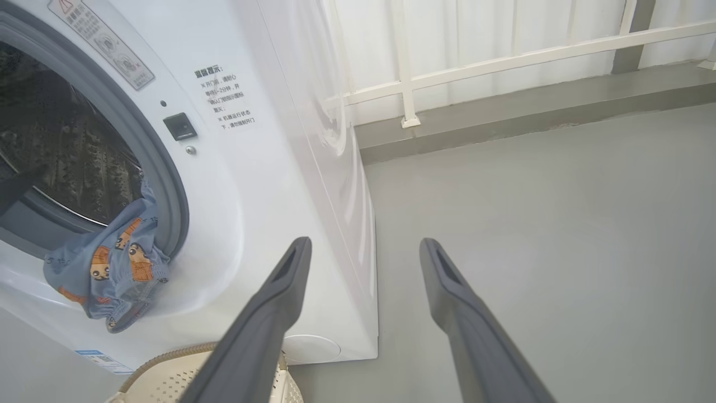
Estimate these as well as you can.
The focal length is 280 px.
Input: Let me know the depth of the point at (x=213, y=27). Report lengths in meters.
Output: approximately 0.182 m
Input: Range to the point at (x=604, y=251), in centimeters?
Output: approximately 54.2 cm
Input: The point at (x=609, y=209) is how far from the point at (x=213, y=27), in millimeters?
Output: approximately 821 mm
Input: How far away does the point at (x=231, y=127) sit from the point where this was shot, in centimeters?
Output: approximately 22.4 cm
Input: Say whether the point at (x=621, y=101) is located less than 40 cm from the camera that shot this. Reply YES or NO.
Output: NO
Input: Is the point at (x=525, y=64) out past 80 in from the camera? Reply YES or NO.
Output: NO
